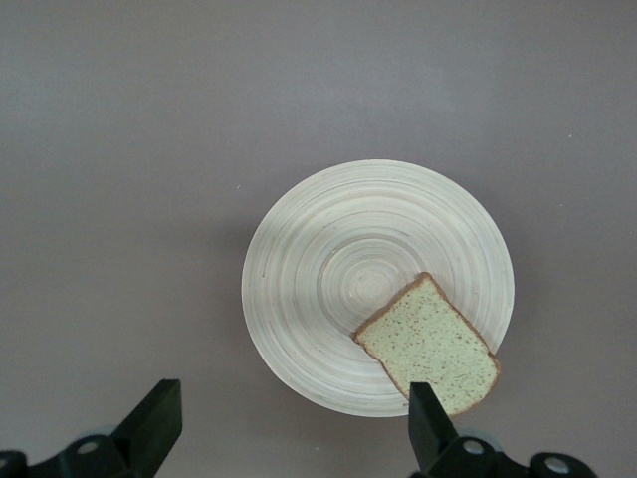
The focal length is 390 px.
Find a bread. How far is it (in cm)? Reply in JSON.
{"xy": [421, 339], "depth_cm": 42.9}
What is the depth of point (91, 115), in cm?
44.4
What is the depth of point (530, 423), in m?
0.483
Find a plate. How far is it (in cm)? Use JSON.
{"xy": [352, 233], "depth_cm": 43.9}
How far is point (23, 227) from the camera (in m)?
0.477
